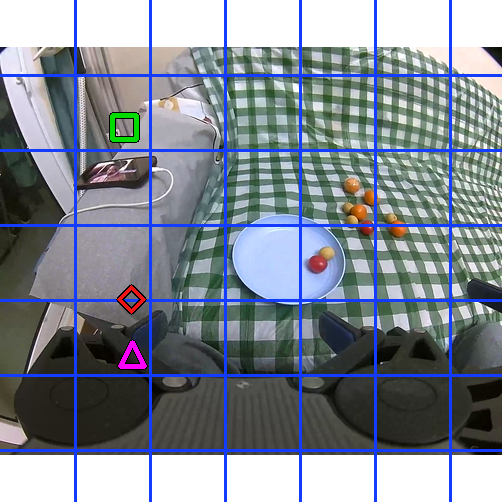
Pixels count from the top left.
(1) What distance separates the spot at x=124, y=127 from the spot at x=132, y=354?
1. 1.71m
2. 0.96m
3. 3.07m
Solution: 2
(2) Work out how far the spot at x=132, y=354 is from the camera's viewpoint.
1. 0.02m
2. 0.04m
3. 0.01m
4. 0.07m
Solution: 4
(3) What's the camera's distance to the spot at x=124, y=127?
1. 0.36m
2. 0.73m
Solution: 2
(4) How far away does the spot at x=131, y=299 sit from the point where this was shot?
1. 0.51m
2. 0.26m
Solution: 2
